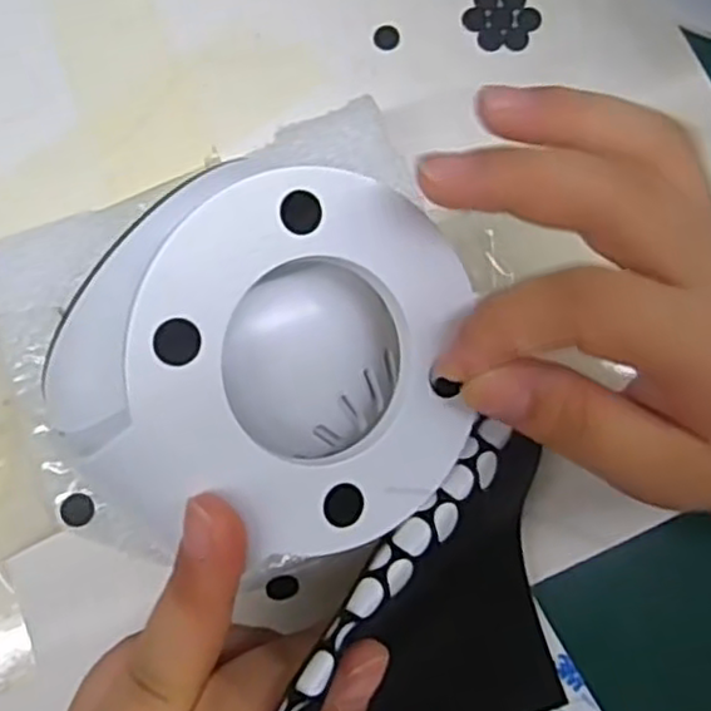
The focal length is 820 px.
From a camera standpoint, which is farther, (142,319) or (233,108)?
(233,108)

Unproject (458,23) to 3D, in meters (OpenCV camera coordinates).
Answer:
(0.042, -0.134, 0.326)

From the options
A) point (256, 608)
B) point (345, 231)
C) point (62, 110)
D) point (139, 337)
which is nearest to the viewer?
point (139, 337)

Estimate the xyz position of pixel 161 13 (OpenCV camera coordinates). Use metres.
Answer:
(-0.078, -0.137, 0.320)

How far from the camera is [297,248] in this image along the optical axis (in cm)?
18.2

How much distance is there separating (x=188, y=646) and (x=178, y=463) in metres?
0.038

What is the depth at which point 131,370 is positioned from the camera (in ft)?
0.542

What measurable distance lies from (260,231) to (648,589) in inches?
8.66

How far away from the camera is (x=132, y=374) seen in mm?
165

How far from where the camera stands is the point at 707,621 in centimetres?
31.5

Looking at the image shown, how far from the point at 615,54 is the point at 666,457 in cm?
19.9

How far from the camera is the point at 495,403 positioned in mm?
194

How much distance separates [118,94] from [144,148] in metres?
0.025

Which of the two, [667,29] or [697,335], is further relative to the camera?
[667,29]

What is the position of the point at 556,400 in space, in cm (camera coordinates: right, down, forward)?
(4.6, 1.0, 19.1)

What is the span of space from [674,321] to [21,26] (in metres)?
0.276

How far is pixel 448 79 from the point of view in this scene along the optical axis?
1.061 feet

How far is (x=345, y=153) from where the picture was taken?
276 millimetres

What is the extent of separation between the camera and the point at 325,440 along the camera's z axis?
20.5 cm

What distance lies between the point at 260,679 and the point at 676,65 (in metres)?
0.281

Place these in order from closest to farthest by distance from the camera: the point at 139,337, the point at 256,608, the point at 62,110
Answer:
1. the point at 139,337
2. the point at 256,608
3. the point at 62,110

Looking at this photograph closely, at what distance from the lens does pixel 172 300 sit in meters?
0.169

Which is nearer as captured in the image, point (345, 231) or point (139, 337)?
point (139, 337)
